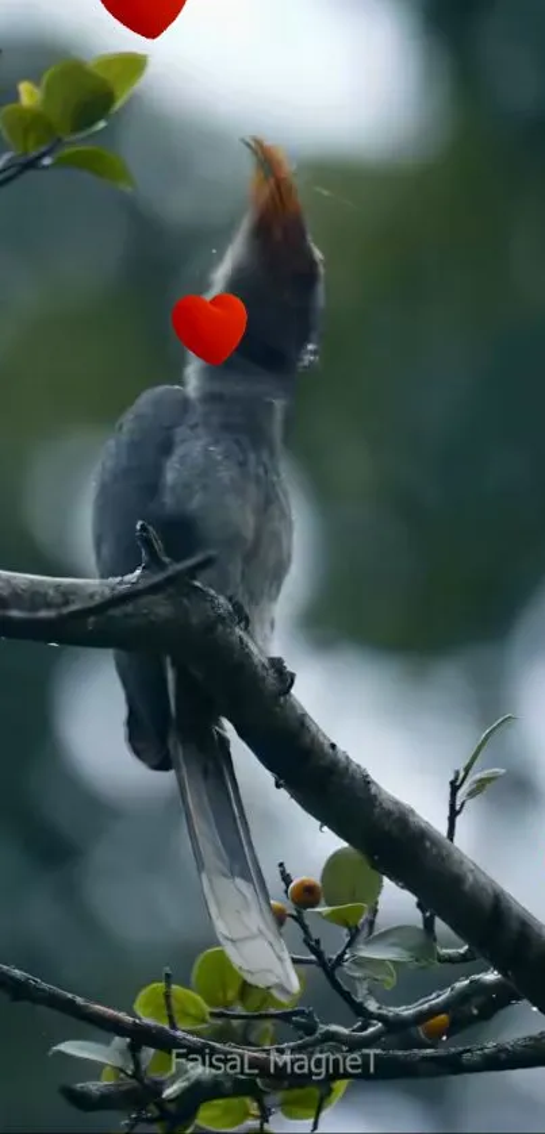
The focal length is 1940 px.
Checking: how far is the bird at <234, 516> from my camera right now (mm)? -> Looking through the camera, the bird at <234, 516> is about 1169mm away.
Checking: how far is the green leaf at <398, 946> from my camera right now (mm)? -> Looking through the camera, the green leaf at <398, 946> is about 924mm away.
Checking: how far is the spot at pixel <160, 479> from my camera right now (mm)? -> Looking through the camera, the spot at pixel <160, 479> is about 1178mm away.
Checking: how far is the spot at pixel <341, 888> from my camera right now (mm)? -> Looking through the camera, the spot at pixel <341, 888> is about 948mm away.
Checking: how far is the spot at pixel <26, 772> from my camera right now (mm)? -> Looking through the camera, the spot at pixel <26, 772> is about 1387mm away.
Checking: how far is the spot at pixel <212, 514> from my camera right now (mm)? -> Looking through the camera, the spot at pixel <212, 514> is about 1158mm away.
